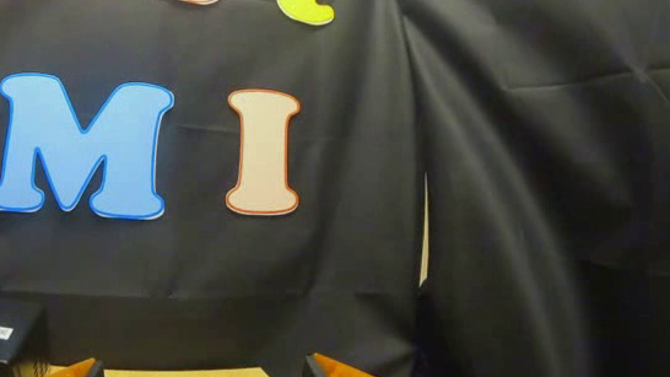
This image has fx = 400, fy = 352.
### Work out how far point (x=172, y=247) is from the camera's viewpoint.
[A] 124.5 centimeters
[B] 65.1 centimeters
B

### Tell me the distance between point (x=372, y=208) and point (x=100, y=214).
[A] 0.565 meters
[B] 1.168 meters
A

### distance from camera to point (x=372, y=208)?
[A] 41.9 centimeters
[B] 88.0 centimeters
B

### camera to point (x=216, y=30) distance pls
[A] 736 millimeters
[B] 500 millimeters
A

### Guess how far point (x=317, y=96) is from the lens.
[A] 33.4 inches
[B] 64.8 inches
A

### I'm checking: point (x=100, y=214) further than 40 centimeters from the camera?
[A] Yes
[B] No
A

